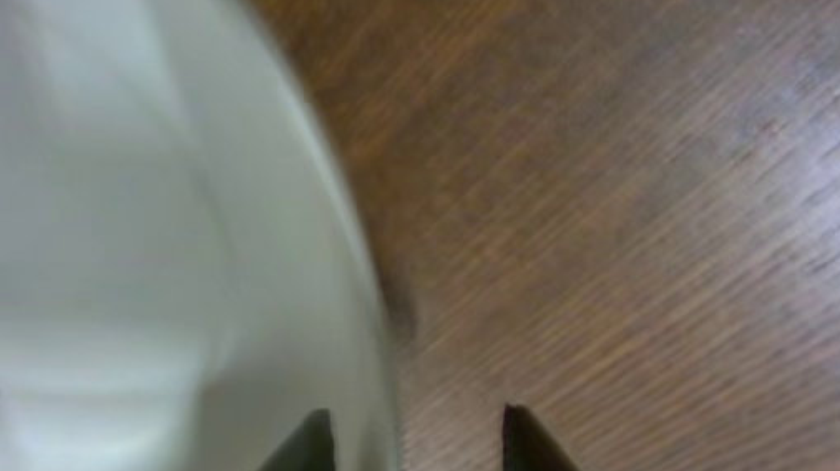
**The bowl seen at 128,276: nearer than 200 mm to the end effector's fingertips?
A. No B. Yes**
B. Yes

